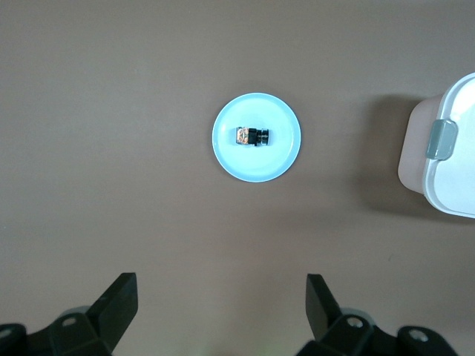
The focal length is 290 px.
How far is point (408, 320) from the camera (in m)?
0.678
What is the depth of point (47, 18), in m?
0.586
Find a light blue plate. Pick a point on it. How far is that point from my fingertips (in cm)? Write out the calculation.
Where the fingertips would meet: at (221, 289), depth ≈ 16.4 cm
Light blue plate: at (257, 110), depth ≈ 60.3 cm
Forward = object depth - fingertip depth = 60.3 - 16.4 = 43.9 cm
Right of the fingertips ≈ 4.8 cm
Down from the fingertips ≈ -21.0 cm
Straight-line distance = sqrt(forward^2 + right^2 + down^2) = sqrt(43.9^2 + 4.8^2 + (-21.0)^2) = 48.9 cm
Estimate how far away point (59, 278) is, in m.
0.663
